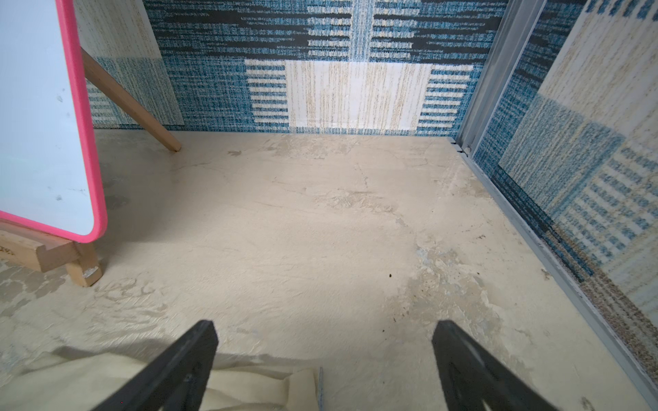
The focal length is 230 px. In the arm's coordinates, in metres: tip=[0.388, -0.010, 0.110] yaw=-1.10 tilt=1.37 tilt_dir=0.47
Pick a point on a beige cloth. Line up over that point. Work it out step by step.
Beige cloth: at (60, 384)
Going straight down, the gripper lands at: (322, 406)
Gap right in the image ≈ -0.181 m
Gap up in the image ≈ 0.008 m
Image right, in the arm's axes = (cos(yaw), sin(yaw)) = (cos(-1.10), sin(-1.10)) = (0.454, -0.891)
Image up, in the arm's axes = (-sin(yaw), cos(yaw)) = (0.891, 0.454)
Move = gap right × image right + gap up × image up = -0.181 × (0.454, -0.891) + 0.008 × (0.891, 0.454) = (-0.075, 0.165) m
Target = tip + move = (0.388, -0.010) + (-0.075, 0.165) = (0.313, 0.155) m
Length of the move = √((-0.075)² + 0.165²) = 0.181 m
Lined up before moving (within 0.02 m)? 0.181 ≥ 0.02, so no
